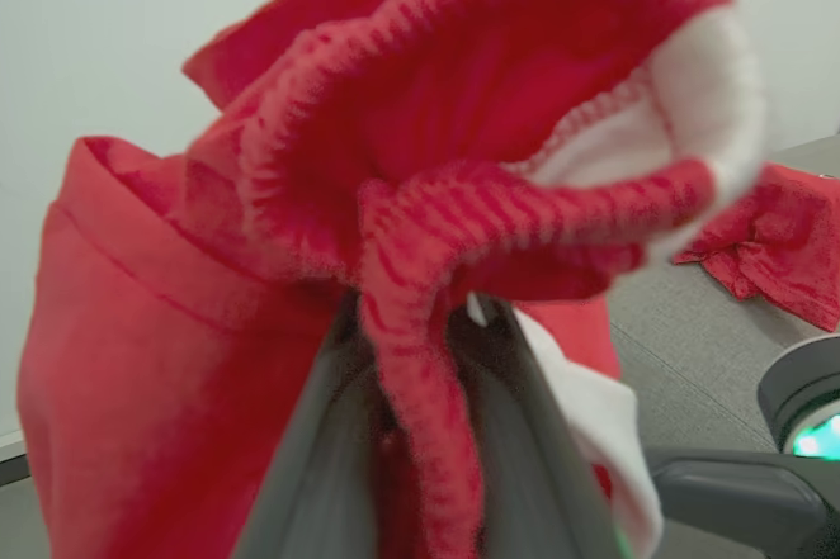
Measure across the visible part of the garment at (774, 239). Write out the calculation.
Real size ≈ 11.2 cm
Opposite edges: (754, 295), (800, 171)
Apparent size = √((800 - 754)² + (295 - 171)²) = 132 px
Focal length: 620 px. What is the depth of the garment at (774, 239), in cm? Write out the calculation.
Depth = focal length · real size / apparent size = 620 · 11.2 / 132 = 52.6 cm
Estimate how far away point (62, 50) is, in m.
0.54
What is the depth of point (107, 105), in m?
0.58
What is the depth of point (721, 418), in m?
0.47
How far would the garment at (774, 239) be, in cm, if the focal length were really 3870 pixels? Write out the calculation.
Depth = focal length · real size / apparent size = 3870 · 11.2 / 132 = 328.4 cm
